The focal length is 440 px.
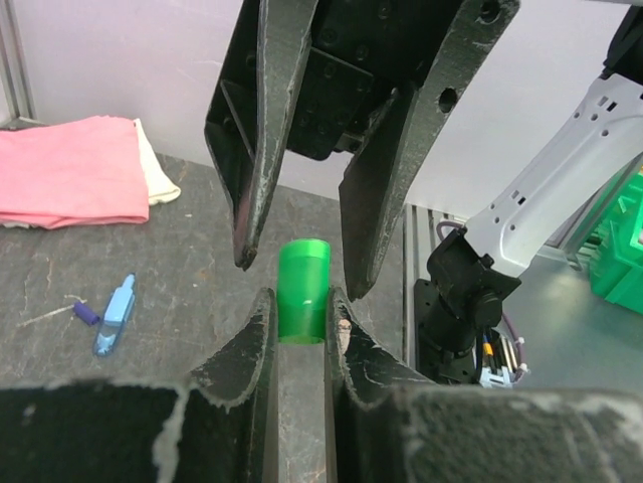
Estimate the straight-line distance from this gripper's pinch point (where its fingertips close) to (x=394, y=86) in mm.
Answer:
98

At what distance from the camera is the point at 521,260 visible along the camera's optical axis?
436 millimetres

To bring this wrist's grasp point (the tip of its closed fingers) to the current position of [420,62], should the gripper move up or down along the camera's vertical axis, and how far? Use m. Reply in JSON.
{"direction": "up", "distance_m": 0.089}

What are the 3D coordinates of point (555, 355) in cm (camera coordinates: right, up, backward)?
(30.6, -15.0, -57.4)

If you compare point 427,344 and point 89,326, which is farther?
point 427,344

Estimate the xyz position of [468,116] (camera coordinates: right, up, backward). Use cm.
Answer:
(23.2, 19.8, -69.3)

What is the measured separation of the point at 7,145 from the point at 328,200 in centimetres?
49.6

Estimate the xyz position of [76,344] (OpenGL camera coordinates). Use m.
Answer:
(-0.252, -0.106, -0.436)

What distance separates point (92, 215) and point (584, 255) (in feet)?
2.60

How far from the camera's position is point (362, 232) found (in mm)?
169

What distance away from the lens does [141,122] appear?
0.77 meters

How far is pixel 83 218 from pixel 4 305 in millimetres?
149

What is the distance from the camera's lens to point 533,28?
1.993 feet

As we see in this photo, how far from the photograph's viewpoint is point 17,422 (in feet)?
0.10

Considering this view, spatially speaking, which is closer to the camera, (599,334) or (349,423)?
(349,423)

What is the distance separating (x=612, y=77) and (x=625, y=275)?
0.40 meters

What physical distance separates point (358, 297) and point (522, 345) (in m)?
0.49

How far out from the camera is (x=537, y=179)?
1.349 ft

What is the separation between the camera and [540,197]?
40.8 centimetres

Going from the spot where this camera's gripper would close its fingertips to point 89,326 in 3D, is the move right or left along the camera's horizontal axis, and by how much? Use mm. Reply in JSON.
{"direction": "left", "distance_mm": 242}

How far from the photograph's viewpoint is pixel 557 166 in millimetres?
398

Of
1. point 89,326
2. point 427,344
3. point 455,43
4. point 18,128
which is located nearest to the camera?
point 455,43

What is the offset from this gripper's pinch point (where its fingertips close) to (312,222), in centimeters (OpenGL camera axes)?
(-0.8, 4.9, -54.2)

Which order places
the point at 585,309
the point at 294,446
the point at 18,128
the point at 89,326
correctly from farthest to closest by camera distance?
1. the point at 18,128
2. the point at 585,309
3. the point at 89,326
4. the point at 294,446

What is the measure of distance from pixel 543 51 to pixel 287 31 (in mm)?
615

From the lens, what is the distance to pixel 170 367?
440 mm

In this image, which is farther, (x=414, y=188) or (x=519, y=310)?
(x=414, y=188)
